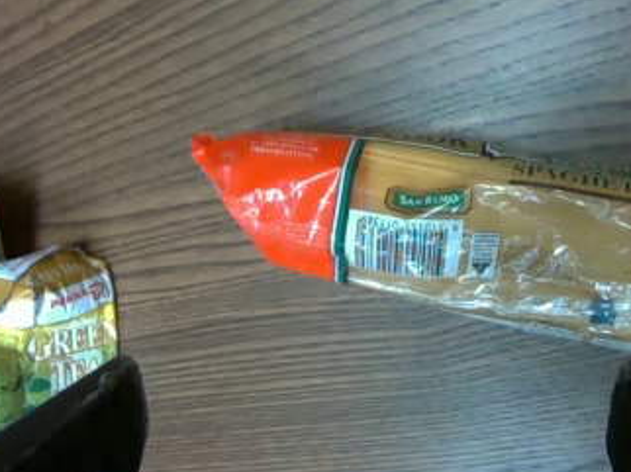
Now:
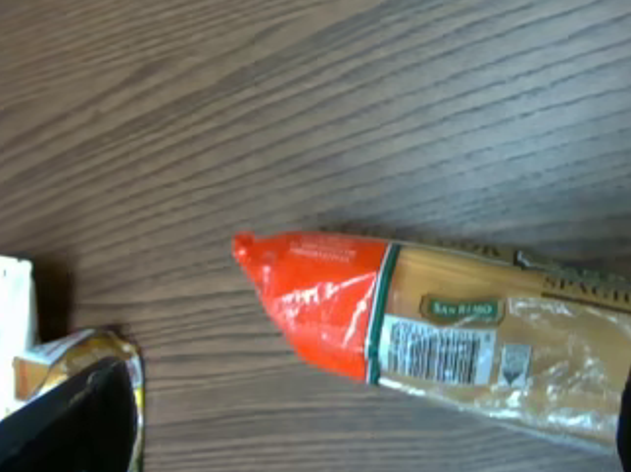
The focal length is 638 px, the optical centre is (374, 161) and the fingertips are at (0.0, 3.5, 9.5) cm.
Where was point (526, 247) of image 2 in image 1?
[495, 140]
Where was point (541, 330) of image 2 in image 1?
[510, 217]
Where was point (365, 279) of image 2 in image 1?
[329, 174]
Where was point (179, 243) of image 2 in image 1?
[142, 156]
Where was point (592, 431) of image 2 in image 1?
[562, 318]
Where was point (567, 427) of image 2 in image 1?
[537, 315]
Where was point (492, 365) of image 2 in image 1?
[461, 255]
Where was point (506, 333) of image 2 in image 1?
[474, 223]
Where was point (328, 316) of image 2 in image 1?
[292, 213]
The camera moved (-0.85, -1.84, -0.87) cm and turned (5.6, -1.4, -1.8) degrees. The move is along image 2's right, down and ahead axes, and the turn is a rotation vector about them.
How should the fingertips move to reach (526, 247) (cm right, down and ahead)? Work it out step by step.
In image 1: (495, 140)
Lens distortion: small
Corrected for the turn = (495, 140) rotated by (-5.6, 1.4, 1.8) degrees = (511, 207)
Parallax in y = 207 - 247 = -40 px
Pixels from centre = 207 - 161 = 46 px
Depth = (focal length · move down - pixels from centre · move ahead) / parallax = (638 · (-1.84) - 46 · (-0.87)) / (-40) = (-1173.92 - (-40.02)) / (-40) = -1133.9 / (-40) = 28.3 cm
Right of the camera = (x - centre x) · depth / focal length = (526 - 374) · 28.3 / 638 = 6.7 cm
Down from the camera = (y - centre y) · depth / focal length = (247 - 161) · 28.3 / 638 = 3.8 cm
From the fingertips = (right, down, depth) - fingertips = (6.7, 3.8, 28.3) - (0.0, 3.5, 9.5) = (6.7, 0.3, 18.8) cm
If I closed now, would that point be between the fingertips? no
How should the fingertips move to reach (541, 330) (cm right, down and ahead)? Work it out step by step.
In image 1: (510, 217)
Lens distortion: small
Corrected for the turn = (510, 217) rotated by (-5.6, 1.4, 1.8) degrees = (526, 286)
Parallax in y = 286 - 330 = -44 px
Pixels from centre = 286 - 161 = 125 px
Depth = (focal length · move down - pixels from centre · move ahead) / parallax = (638 · (-1.84) - 125 · (-0.87)) / (-44) = (-1173.92 - (-108.75)) / (-44) = -1065.17 / (-44) = 24.2 cm
Right of the camera = (x - centre x) · depth / focal length = (541 - 374) · 24.2 / 638 = 6.3 cm
Down from the camera = (y - centre y) · depth / focal length = (330 - 161) · 24.2 / 638 = 6.4 cm
From the fingertips = (right, down, depth) - fingertips = (6.3, 6.4, 24.2) - (0.0, 3.5, 9.5) = (6.3, 2.9, 14.7) cm
If I closed now, would that point be between the fingertips? no
